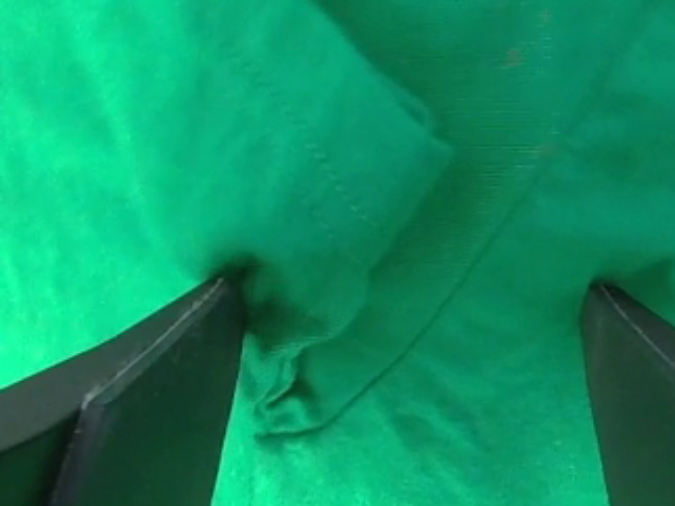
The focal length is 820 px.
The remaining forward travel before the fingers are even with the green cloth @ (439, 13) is 1.2 in.
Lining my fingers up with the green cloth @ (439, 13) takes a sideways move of 0.2 in to the right.
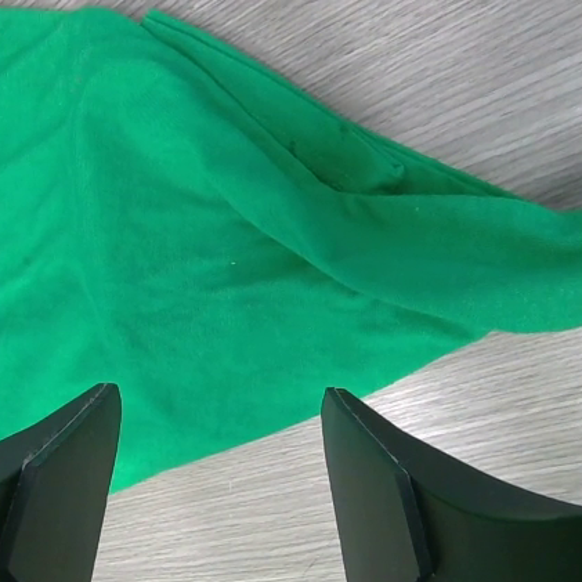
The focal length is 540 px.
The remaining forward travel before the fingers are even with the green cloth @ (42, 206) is 5.5 in.
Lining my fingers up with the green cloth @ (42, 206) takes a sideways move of 3.6 in to the left.
